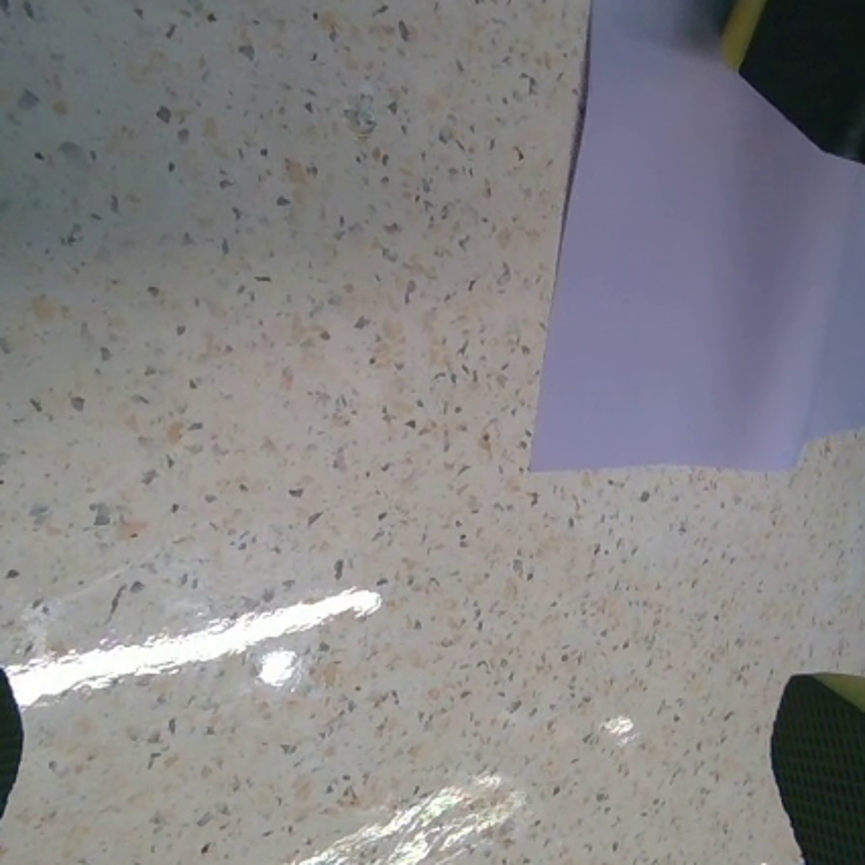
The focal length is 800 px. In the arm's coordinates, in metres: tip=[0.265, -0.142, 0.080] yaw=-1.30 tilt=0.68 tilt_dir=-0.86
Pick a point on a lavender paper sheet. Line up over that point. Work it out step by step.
Lavender paper sheet: at (733, 257)
Spot straight below the gripper: (172, 536)
Error right in the picture ≈ 0.174 m
Error up in the picture ≈ 0.051 m
Picture right, in the arm's axes = (cos(yaw), sin(yaw)) = (cos(-1.30), sin(-1.30)) = (0.267, -0.964)
Picture up, in the arm's axes = (-sin(yaw), cos(yaw)) = (0.964, 0.267)
Move = error right × picture right + error up × picture up = 0.174 × (0.267, -0.964) + 0.051 × (0.964, 0.267) = (0.096, -0.154) m
New position = tip + move = (0.265, -0.142) + (0.096, -0.154) = (0.361, -0.296) m
Length of the move = √(0.096² + (-0.154)²) = 0.181 m
Lined up to begin with (within 0.02 m)? 0.181 ≥ 0.02, so no
